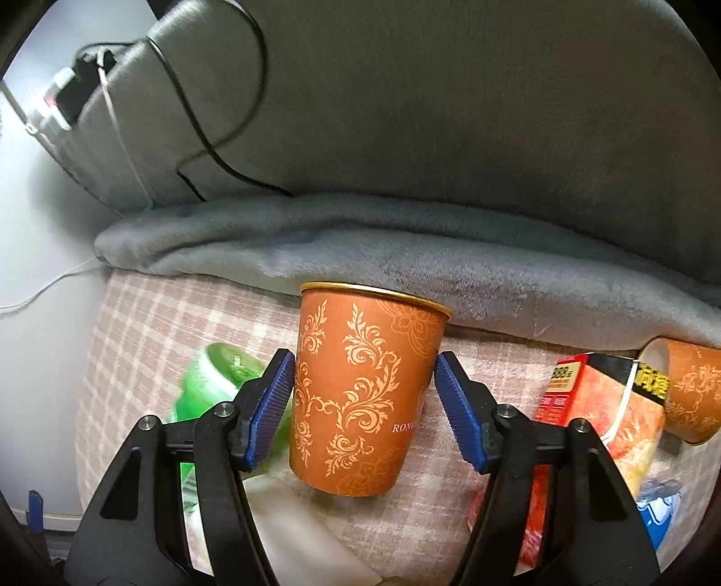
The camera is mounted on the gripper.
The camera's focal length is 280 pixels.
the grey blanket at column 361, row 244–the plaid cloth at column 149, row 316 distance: 235 millimetres.
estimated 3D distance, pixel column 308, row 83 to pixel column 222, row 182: 108 millimetres.
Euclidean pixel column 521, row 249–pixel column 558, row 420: 81 millimetres.
